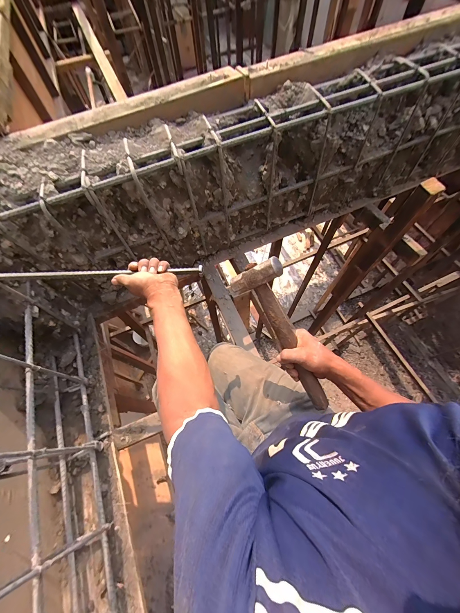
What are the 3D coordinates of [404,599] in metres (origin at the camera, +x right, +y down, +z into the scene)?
(0.078, 0.130, 0.105)

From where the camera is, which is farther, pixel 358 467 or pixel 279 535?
pixel 358 467

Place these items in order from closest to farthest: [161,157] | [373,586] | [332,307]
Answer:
[373,586] → [161,157] → [332,307]

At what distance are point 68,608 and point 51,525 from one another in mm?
149

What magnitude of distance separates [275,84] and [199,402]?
0.862m

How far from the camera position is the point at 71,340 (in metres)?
0.688

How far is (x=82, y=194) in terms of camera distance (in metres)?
0.505

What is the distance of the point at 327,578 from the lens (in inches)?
4.51

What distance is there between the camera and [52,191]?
0.495m

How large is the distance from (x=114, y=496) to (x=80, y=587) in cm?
15.0

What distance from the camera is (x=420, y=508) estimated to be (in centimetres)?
13.5

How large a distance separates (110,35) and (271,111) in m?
1.368

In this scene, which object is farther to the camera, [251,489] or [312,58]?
[312,58]

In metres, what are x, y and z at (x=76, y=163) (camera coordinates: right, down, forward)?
(-0.345, -0.322, 0.531)

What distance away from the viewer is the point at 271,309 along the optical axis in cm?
44.3

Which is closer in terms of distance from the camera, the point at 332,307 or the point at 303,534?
the point at 303,534

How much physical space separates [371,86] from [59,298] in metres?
1.025

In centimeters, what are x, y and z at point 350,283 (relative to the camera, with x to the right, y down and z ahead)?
(56.9, -10.7, 111.1)

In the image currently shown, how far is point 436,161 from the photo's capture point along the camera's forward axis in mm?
895

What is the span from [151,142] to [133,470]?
1.753 metres

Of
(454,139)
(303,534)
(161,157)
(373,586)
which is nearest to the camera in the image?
(373,586)

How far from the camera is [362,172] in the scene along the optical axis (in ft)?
2.619

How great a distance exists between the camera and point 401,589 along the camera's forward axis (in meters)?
0.108
